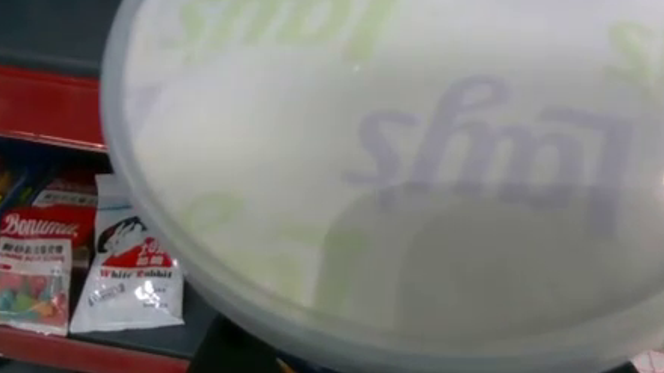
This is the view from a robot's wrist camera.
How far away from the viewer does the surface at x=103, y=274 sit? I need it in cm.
Roughly 62.6 cm from the viewpoint.
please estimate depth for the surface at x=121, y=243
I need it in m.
The surface at x=121, y=243 sits about 0.644 m away.
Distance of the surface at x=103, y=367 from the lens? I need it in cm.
Looks like 60.4 cm.
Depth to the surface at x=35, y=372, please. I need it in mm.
Estimated at 971 mm.
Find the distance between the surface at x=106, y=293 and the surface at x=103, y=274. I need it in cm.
That's roughly 2.6 cm.
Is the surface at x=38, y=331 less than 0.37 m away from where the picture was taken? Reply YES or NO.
NO
